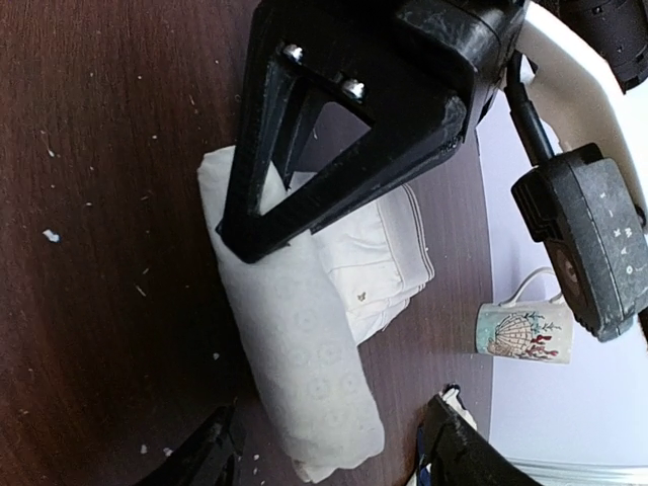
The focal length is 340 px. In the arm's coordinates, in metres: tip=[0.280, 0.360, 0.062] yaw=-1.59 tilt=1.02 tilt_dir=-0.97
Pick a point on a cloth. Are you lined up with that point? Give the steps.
Cloth: pixel (287, 304)
Going straight down, the gripper lands at: (334, 424)
Error right in the image: about -0.004 m
Error up in the image: about 0.036 m
Image right, in the arm's axes = (cos(yaw), sin(yaw)) = (cos(-1.59), sin(-1.59)) = (-0.019, -1.000)
Image up, in the arm's axes = (-sin(yaw), cos(yaw)) = (1.000, -0.019)
Move = error right * image right + error up * image up = -0.004 * (-0.019, -1.000) + 0.036 * (1.000, -0.019) = (0.036, 0.003) m
Target = tip + move = (0.280, 0.360) + (0.036, 0.003) = (0.316, 0.363) m
Length of the move = sqrt(0.036^2 + 0.003^2) = 0.036 m
Lined up (within 0.02 m)? 0.036 >= 0.02, so no
